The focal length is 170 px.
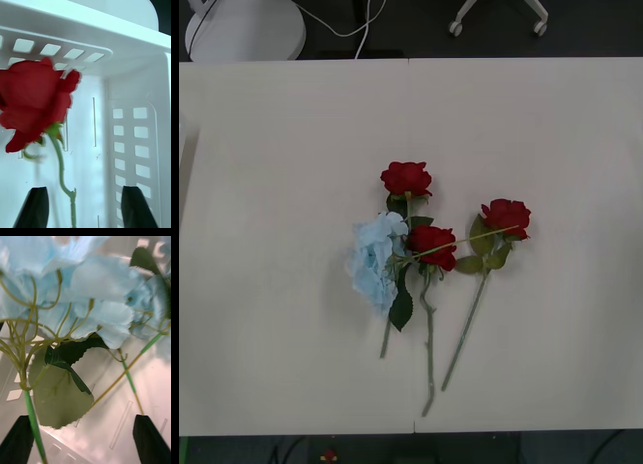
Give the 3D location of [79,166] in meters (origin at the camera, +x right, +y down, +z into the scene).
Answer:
(-0.008, 0.075, 0.244)

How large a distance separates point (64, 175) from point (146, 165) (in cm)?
10.7

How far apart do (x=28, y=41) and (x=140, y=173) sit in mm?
201

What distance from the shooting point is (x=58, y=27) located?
12.4cm

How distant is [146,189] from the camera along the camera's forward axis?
21.7cm

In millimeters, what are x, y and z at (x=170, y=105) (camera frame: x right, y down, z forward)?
(93, -9, 187)

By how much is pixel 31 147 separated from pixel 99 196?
0.428 feet

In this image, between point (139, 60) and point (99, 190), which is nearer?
point (139, 60)

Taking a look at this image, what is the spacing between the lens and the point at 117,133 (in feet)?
0.831

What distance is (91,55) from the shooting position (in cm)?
17.9

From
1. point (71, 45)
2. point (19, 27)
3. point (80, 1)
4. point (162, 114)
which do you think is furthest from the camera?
point (80, 1)

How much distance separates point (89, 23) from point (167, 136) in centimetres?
14.5

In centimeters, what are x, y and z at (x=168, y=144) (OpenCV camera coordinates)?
(9.2, 3.4, 19.1)

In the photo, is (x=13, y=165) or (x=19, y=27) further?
(x=13, y=165)

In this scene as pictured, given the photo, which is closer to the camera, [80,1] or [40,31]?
[40,31]

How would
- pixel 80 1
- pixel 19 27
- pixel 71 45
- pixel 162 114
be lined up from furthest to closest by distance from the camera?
1. pixel 80 1
2. pixel 162 114
3. pixel 71 45
4. pixel 19 27

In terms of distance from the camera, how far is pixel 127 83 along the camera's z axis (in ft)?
0.770

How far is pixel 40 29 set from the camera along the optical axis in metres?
0.125

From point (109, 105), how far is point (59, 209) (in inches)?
6.35

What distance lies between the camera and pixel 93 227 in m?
0.254

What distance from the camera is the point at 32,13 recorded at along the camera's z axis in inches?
4.22

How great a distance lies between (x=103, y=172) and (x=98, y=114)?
89 millimetres

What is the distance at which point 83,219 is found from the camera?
0.807ft
